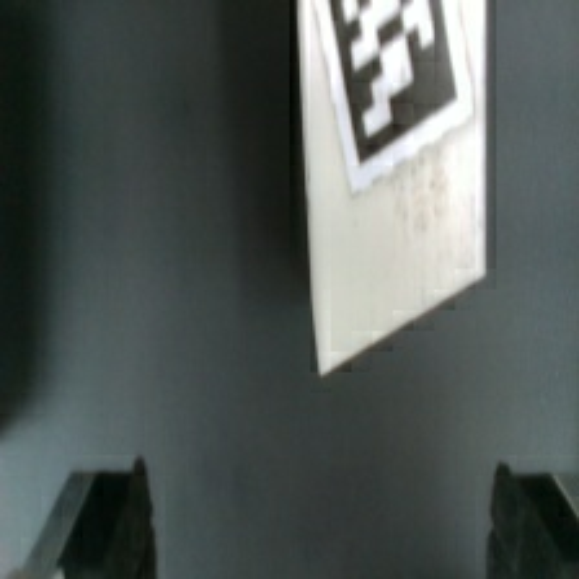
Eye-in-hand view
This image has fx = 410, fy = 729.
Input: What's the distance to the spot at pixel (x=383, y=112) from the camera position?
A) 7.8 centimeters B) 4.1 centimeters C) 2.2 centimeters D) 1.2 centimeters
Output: A)
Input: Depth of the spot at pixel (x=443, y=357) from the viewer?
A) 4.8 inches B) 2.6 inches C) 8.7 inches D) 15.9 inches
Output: A)
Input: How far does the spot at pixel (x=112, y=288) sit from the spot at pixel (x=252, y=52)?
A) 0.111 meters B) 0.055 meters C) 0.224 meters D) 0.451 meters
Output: B)
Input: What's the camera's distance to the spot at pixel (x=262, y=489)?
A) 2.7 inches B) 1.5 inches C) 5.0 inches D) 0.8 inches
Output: C)
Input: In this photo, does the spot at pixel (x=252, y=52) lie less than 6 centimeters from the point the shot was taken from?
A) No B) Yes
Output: A)
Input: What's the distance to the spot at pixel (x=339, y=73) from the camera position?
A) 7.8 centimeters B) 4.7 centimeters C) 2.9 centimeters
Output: A)
